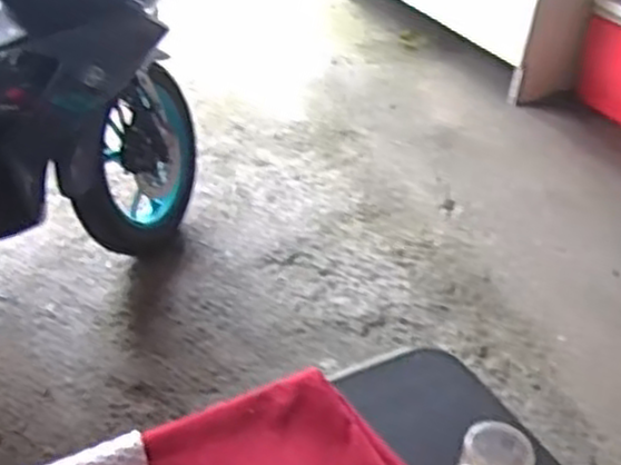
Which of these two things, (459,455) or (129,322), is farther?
(129,322)

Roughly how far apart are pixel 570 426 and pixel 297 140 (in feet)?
4.340

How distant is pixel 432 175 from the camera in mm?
2830

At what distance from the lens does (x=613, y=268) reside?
251.4 cm

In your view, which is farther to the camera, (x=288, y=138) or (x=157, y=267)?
(x=288, y=138)

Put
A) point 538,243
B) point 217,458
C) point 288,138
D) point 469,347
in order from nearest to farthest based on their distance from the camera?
point 217,458
point 469,347
point 538,243
point 288,138

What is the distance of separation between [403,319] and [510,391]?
1.010ft

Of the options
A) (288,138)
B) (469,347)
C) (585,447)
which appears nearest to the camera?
(585,447)

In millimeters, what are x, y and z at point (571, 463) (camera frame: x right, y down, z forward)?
(548, 487, 1907)

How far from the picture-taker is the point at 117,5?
180.7 centimetres

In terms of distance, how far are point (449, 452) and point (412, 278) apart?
58.78 inches

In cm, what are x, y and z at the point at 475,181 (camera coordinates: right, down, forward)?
(53.2, -16.6, 282.5)

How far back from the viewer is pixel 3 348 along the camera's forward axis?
200.9cm

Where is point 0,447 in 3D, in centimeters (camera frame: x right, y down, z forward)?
(-65.4, 45.6, 176.5)

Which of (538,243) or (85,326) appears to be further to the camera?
(538,243)

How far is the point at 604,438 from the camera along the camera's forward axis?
198.5 cm

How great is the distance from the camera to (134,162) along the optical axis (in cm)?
215.8

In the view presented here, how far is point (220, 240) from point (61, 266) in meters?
0.451

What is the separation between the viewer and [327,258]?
2401mm

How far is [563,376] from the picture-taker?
7.055 feet

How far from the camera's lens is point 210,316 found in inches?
84.76

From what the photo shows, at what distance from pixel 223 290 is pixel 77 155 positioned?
53.4cm

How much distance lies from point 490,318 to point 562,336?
180mm
